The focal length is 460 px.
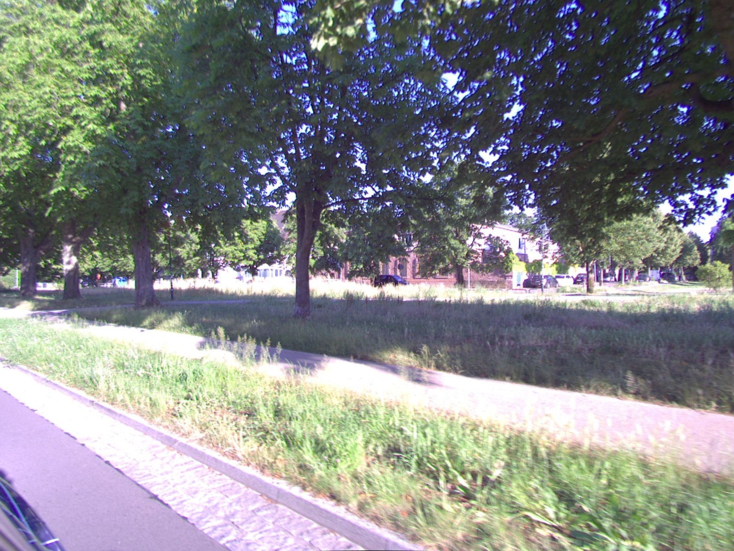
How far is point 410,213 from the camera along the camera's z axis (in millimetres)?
11333

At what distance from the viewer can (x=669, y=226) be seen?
10.0 metres

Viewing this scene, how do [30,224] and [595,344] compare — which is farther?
[30,224]

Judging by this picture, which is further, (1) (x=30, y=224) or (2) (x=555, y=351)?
(1) (x=30, y=224)

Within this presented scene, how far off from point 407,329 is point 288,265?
39751 millimetres

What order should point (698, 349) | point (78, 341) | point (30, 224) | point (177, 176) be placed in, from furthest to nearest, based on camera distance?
point (30, 224), point (177, 176), point (78, 341), point (698, 349)

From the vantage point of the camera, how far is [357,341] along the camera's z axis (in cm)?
833

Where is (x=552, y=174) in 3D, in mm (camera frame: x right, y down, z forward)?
(3399, -1801, 8314)

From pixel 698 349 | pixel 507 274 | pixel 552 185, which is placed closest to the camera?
pixel 698 349

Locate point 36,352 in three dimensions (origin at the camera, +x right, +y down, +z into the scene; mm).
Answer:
(-6208, 1410, 8720)

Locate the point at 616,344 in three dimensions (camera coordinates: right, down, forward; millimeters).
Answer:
(3890, 1042, 7070)

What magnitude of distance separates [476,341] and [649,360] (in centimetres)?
271

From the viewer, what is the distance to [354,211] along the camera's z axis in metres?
13.0

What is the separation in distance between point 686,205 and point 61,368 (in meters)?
12.2

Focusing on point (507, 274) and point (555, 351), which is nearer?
point (555, 351)

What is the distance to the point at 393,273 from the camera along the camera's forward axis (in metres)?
59.1

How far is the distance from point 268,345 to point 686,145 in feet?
27.4

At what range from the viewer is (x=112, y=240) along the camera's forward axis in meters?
34.8

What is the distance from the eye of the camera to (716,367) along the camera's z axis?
556 cm

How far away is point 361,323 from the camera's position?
11.2m

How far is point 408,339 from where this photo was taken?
8.66 metres

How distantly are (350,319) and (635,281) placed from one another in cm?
6249

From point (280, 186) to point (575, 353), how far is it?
30.3ft
